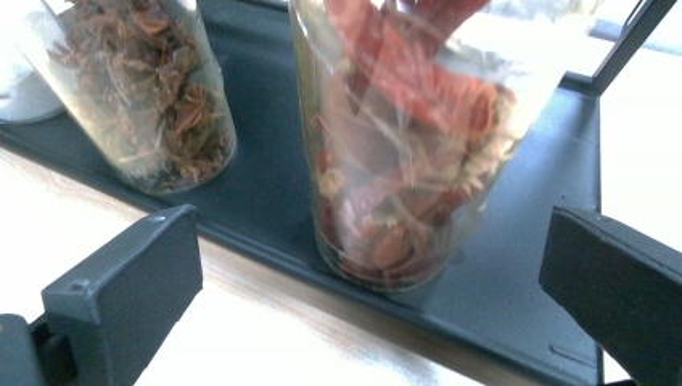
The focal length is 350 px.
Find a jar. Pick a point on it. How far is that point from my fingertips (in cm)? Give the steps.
Where the fingertips would meet: at (367, 213), depth: about 11.2 cm
Jar: at (119, 52), depth: about 12.9 cm
Forward = object depth - fingertip depth = 12.9 - 11.2 = 1.7 cm
Right of the fingertips: about -9.1 cm
Down from the fingertips: about -5.9 cm
Straight-line distance = sqrt(forward^2 + right^2 + down^2) = sqrt(1.7^2 + (-9.1)^2 + (-5.9)^2) = 11.0 cm
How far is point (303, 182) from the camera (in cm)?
18.2
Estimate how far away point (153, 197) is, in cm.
17.3
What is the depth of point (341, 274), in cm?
14.7
